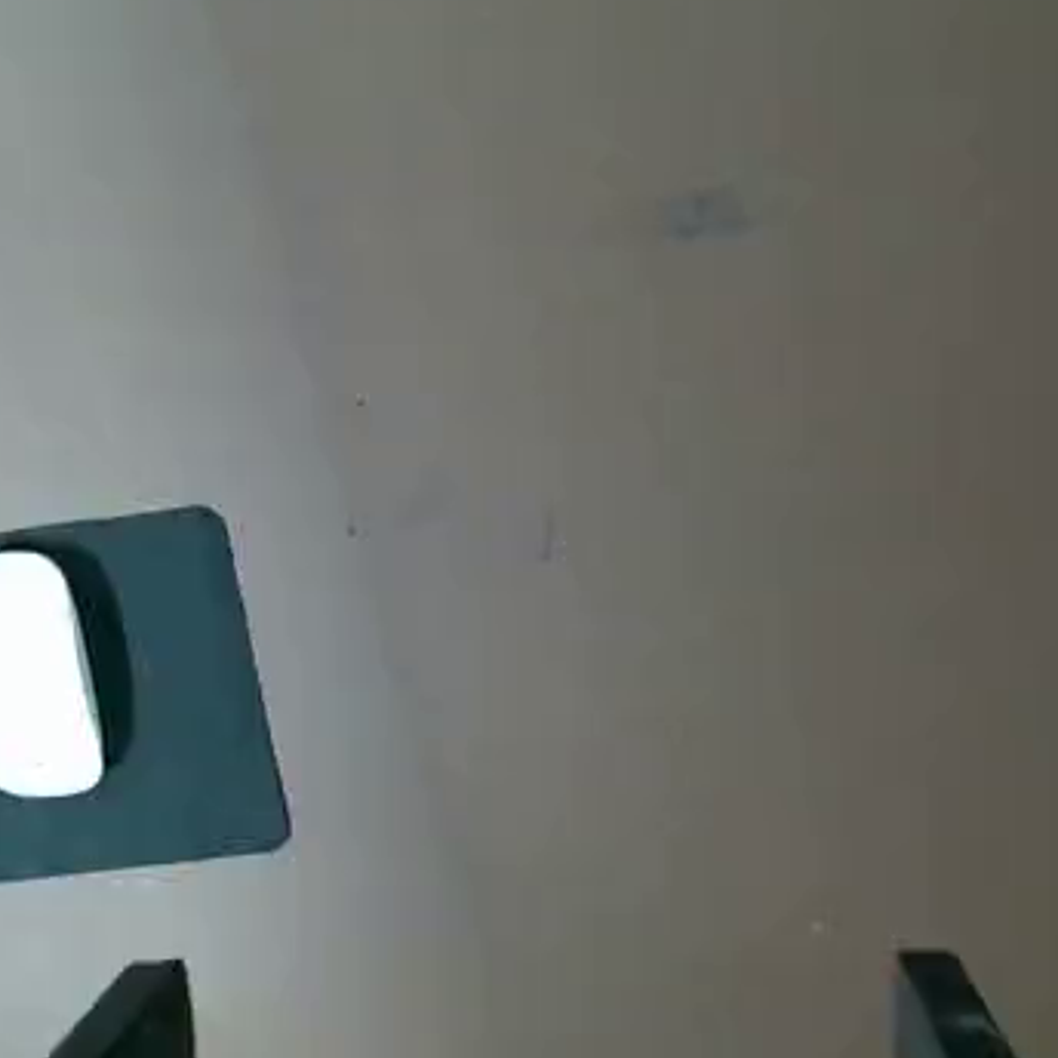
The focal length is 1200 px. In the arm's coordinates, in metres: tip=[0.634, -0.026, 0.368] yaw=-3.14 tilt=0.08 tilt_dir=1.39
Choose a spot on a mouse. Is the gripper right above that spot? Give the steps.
Mouse: pixel (19, 678)
Spot straight below the gripper: (614, 506)
Gap right in the image ≈ -0.259 m
Gap up in the image ≈ -0.072 m
Image right, in the arm's axes = (cos(yaw), sin(yaw)) = (cos(-3.14), sin(-3.14)) = (-1.000, -0.002)
Image up, in the arm's axes = (-sin(yaw), cos(yaw)) = (0.002, -1.000)
Move = gap right × image right + gap up × image up = -0.259 × (-1.000, -0.002) + (-0.072) × (0.002, -1.000) = (0.259, 0.073) m
Goal = tip + move = (0.634, -0.026) + (0.259, 0.073) = (0.893, 0.047) m
Distance to move = √(0.259² + 0.073²) = 0.269 m
Lined up (within 0.02 m)? 0.269 ≥ 0.02, so no
